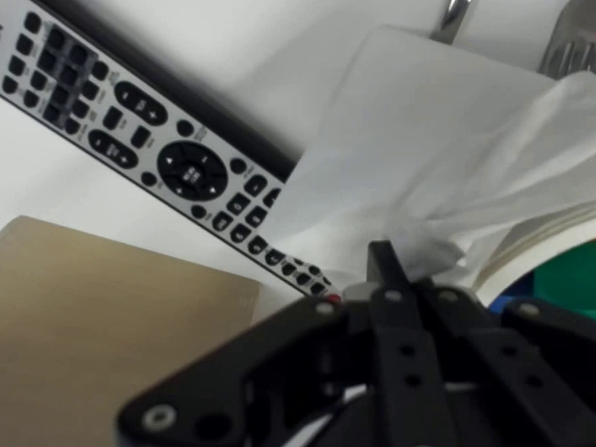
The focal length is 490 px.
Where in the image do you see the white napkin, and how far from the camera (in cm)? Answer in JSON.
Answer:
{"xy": [418, 138], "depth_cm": 15.2}

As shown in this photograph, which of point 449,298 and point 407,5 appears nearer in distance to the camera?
point 449,298

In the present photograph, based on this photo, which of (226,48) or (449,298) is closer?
(449,298)

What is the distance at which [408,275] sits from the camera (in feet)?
0.47

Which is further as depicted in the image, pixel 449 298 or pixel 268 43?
pixel 268 43

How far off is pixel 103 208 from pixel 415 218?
0.16 meters

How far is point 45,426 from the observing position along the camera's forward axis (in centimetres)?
19.1

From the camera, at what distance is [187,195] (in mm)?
202

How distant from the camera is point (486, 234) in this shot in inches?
5.76

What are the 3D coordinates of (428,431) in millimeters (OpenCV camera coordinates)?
(20, 31, 74)

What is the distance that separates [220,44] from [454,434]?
15.4 cm

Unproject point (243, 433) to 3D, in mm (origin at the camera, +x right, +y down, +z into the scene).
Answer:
(-10, 37, 87)

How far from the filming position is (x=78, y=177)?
235mm

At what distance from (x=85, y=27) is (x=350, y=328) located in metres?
0.14

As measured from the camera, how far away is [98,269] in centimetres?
24.7

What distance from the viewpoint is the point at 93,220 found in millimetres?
252

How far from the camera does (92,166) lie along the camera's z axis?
0.23m

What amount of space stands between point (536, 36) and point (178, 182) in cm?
14.0
